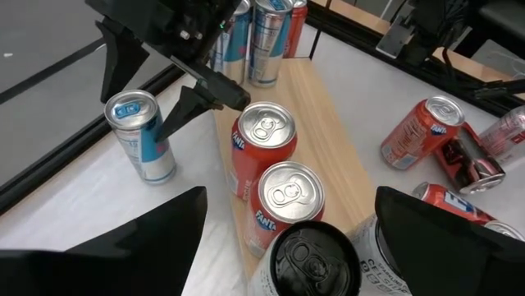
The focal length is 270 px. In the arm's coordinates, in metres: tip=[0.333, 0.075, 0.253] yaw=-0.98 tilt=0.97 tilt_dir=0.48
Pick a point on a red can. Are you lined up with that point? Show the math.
Red can: at (263, 130)
Where the gripper would land if it went straight down: (265, 241)
Offset right in the picture ~ 0.003 m
Offset up in the picture ~ 0.106 m
Picture right, in the arm's axes = (cos(yaw), sin(yaw)) = (cos(-0.98), sin(-0.98)) = (0.557, -0.830)
Picture up, in the arm's axes = (-sin(yaw), cos(yaw)) = (0.830, 0.557)
Move = offset right * picture right + offset up * picture up = 0.003 * (0.557, -0.830) + 0.106 * (0.830, 0.557) = (0.090, 0.057) m
Goal = tip + move = (0.333, 0.075) + (0.090, 0.057) = (0.423, 0.132) m
Distance to move = sqrt(0.090**2 + 0.057**2) = 0.107 m
Lined up (within 0.02 m)? 0.107 >= 0.02, so no
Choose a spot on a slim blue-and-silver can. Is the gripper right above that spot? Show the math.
Slim blue-and-silver can: at (132, 111)
Where the gripper would land if it went straight down: (265, 241)
Offset right in the picture ~ -0.129 m
Offset up in the picture ~ 0.143 m
Picture right, in the arm's axes = (cos(yaw), sin(yaw)) = (cos(-0.98), sin(-0.98)) = (0.557, -0.830)
Picture up, in the arm's axes = (-sin(yaw), cos(yaw)) = (0.830, 0.557)
Move = offset right * picture right + offset up * picture up = -0.129 * (0.557, -0.830) + 0.143 * (0.830, 0.557) = (0.047, 0.187) m
Goal = tip + move = (0.333, 0.075) + (0.047, 0.187) = (0.380, 0.262) m
Distance to move = sqrt(0.047**2 + 0.187**2) = 0.193 m
Lined up (within 0.02 m)? 0.193 >= 0.02, so no
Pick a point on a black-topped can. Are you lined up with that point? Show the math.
Black-topped can: at (308, 264)
Where the gripper would land if it went straight down: (265, 241)
Offset right in the picture ~ 0.025 m
Offset up in the picture ~ -0.013 m
Picture right, in the arm's axes = (cos(yaw), sin(yaw)) = (cos(-0.98), sin(-0.98)) = (0.557, -0.830)
Picture up, in the arm's axes = (-sin(yaw), cos(yaw)) = (0.830, 0.557)
Move = offset right * picture right + offset up * picture up = 0.025 * (0.557, -0.830) + (-0.013) * (0.830, 0.557) = (0.003, -0.028) m
Goal = tip + move = (0.333, 0.075) + (0.003, -0.028) = (0.336, 0.047) m
Distance to move = sqrt(0.003**2 + (-0.028)**2) = 0.028 m
Lined up (within 0.02 m)? 0.028 >= 0.02, so no
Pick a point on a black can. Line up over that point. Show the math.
Black can: at (472, 168)
Where the gripper would land if it went straight down: (265, 241)
Offset right in the picture ~ 0.345 m
Offset up in the picture ~ 0.162 m
Picture right, in the arm's axes = (cos(yaw), sin(yaw)) = (cos(-0.98), sin(-0.98)) = (0.557, -0.830)
Picture up, in the arm's axes = (-sin(yaw), cos(yaw)) = (0.830, 0.557)
Move = offset right * picture right + offset up * picture up = 0.345 * (0.557, -0.830) + 0.162 * (0.830, 0.557) = (0.327, -0.196) m
Goal = tip + move = (0.333, 0.075) + (0.327, -0.196) = (0.660, -0.121) m
Distance to move = sqrt(0.327**2 + (-0.196)**2) = 0.381 m
Lined up before moving (within 0.02 m)? 0.381 >= 0.02, so no
